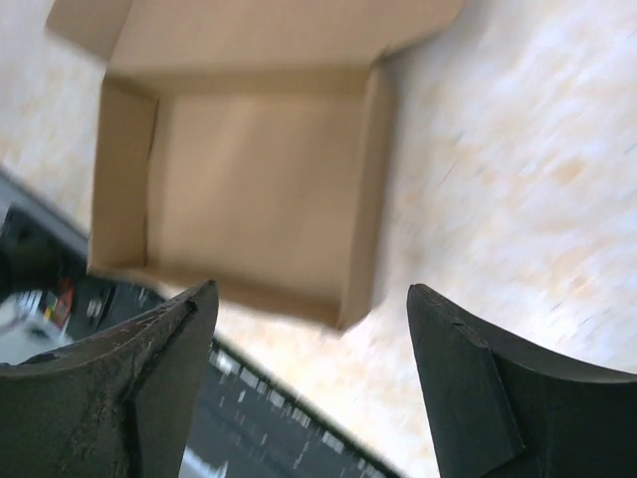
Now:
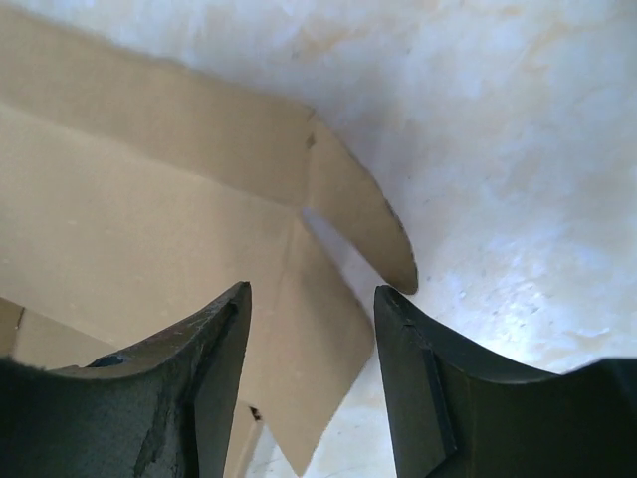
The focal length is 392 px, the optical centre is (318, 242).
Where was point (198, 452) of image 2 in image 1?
on the gripper
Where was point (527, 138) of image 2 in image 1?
out of view
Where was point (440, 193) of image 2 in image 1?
out of view
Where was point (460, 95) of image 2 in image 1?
out of view
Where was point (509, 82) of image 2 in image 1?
out of view
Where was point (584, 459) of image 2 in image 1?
on the gripper
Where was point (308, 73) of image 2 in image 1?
out of view
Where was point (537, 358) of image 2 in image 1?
out of view
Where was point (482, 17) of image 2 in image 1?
out of view
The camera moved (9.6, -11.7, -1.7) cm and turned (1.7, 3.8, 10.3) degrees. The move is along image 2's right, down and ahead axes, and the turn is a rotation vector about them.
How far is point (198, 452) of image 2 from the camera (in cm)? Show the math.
Match in image 1: it moves with the camera, so can't triangulate
Estimated depth ≈ 8.3 cm
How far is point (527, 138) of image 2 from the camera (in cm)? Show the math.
Match in image 1: out of view, so can't triangulate
Estimated depth ≈ 26.2 cm
